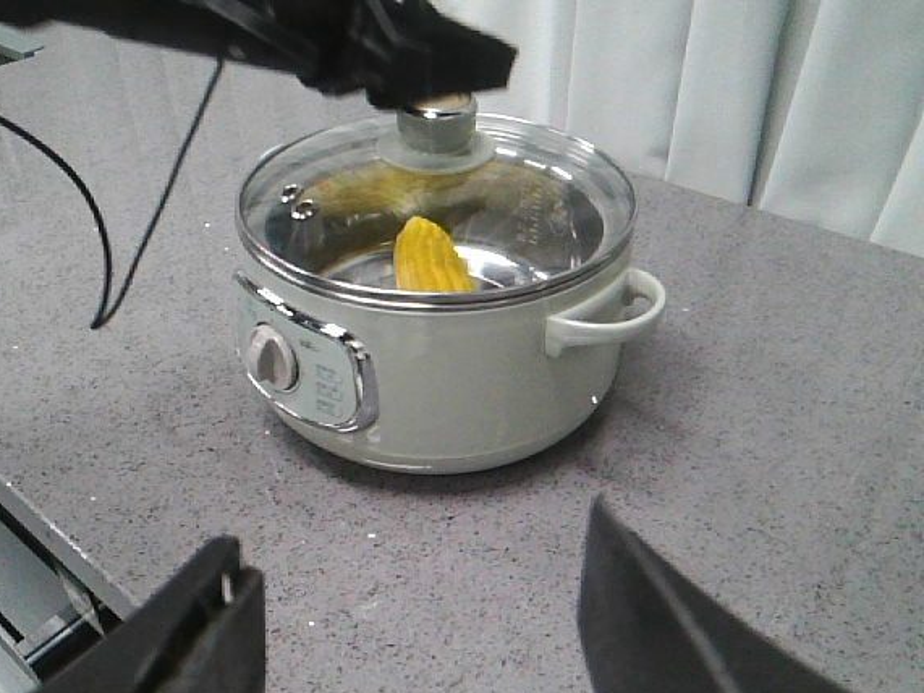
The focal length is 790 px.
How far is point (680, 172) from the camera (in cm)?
77.8
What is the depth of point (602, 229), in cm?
46.3
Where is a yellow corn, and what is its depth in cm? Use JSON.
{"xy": [429, 266], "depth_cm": 50.0}
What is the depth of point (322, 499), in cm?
47.1
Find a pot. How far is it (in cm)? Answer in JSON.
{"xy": [411, 381], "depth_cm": 41.3}
